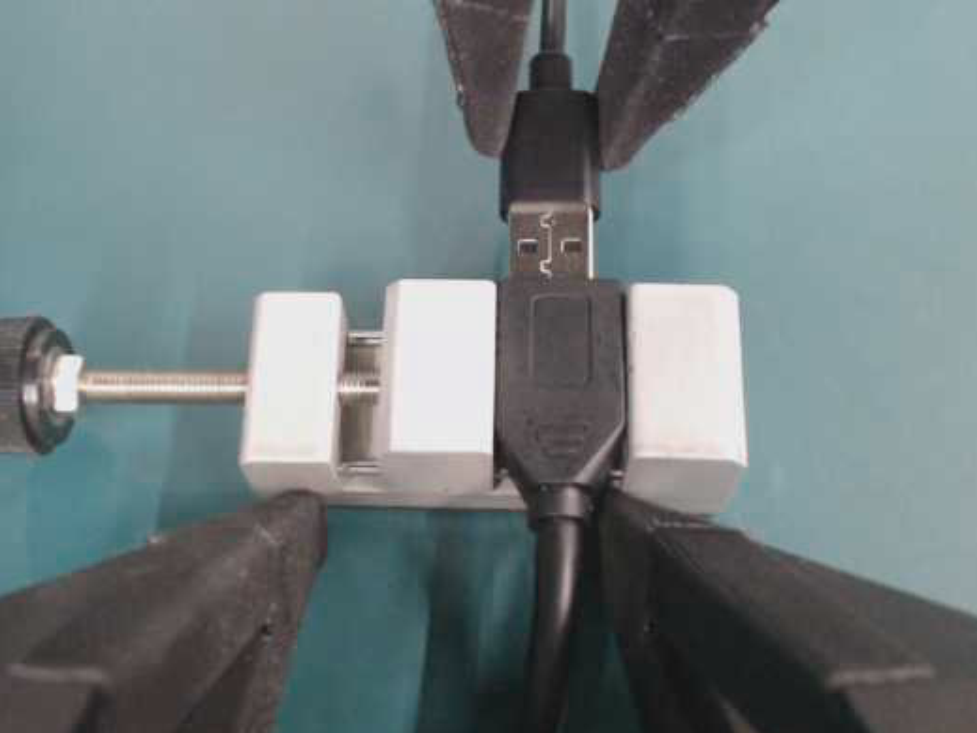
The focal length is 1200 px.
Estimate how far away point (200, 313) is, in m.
0.18
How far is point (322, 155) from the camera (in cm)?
18.8
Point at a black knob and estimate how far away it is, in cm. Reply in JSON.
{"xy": [16, 349], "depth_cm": 15.0}
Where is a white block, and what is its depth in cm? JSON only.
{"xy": [684, 466], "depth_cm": 14.2}
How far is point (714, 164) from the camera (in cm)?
18.4
